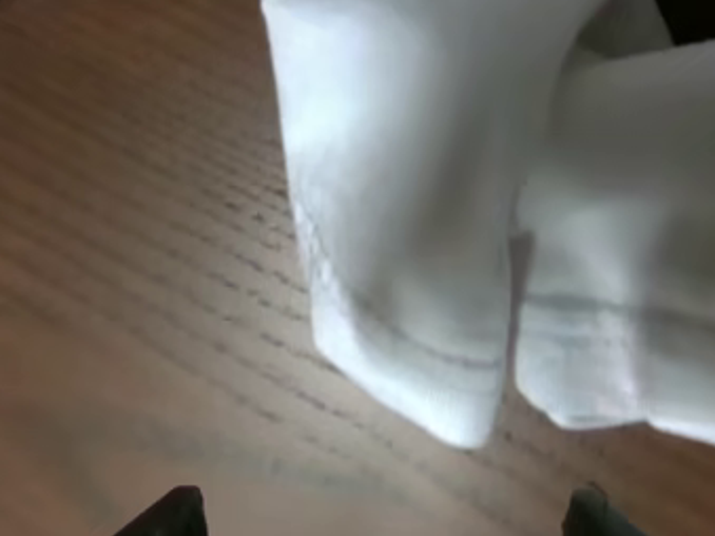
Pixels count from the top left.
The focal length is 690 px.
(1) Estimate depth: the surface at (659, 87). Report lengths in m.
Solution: 0.087 m
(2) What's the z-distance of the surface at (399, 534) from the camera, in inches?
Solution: 6.8 in
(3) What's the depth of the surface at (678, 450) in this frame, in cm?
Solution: 14.3 cm
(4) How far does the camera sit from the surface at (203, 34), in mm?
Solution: 142 mm
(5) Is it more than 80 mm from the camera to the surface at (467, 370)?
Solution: yes
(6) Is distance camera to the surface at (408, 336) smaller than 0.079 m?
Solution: no
